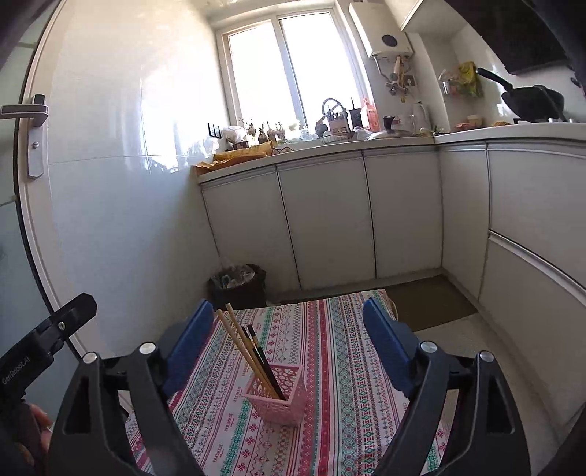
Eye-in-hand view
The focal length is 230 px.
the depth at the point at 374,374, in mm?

approx. 363 millimeters

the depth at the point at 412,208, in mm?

approx. 988 millimeters

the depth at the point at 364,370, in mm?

approx. 380 millimeters

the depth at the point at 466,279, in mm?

approx. 813 millimeters

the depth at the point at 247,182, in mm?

approx. 1039 millimeters

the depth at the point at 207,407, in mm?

approx. 344 millimeters

